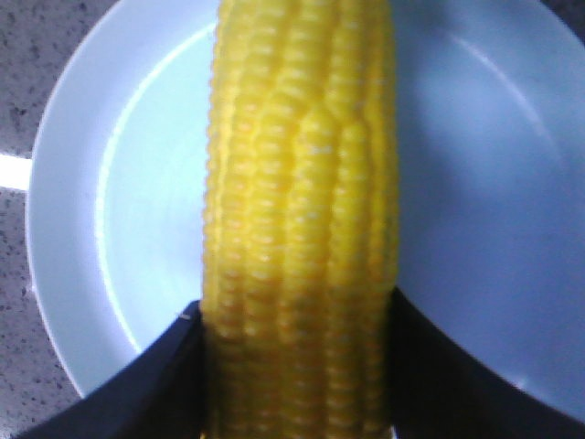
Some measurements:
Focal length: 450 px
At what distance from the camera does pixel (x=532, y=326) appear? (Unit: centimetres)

13.2 cm.

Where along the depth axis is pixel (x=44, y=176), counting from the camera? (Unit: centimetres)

15.2 cm.

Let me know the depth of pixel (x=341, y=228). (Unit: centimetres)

8.9 cm.

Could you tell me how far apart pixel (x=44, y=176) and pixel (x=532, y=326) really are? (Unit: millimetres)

160 mm.

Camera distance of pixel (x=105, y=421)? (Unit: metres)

0.065 m.

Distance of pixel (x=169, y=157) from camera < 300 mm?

Yes.

